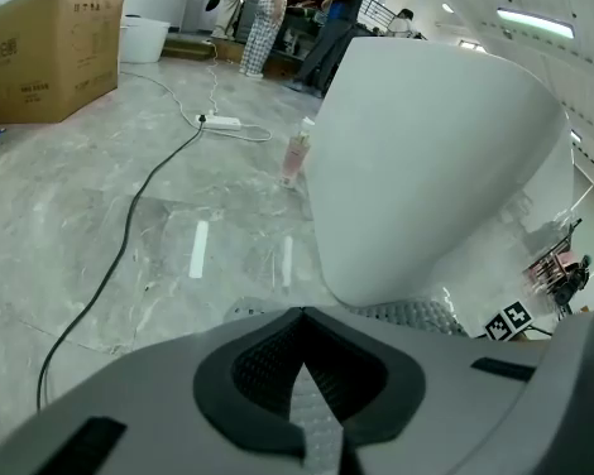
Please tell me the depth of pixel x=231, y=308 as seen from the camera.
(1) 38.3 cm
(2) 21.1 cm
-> (1)
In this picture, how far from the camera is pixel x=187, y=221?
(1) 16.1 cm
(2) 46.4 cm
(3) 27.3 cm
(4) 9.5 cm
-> (2)
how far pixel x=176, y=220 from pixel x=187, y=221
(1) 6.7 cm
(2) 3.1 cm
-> (2)
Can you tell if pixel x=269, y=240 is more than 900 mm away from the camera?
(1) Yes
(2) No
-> (2)
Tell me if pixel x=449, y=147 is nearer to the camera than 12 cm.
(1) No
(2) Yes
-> (1)
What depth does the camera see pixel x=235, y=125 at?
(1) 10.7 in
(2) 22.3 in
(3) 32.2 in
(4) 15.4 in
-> (3)
